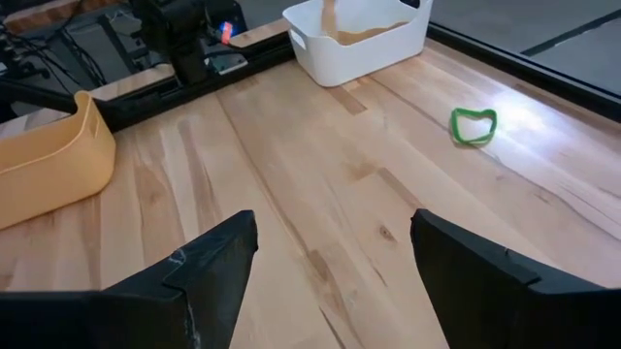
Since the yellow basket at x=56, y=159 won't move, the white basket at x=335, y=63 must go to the left in the image to meet it.
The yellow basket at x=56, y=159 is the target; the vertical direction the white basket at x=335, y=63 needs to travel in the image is down.
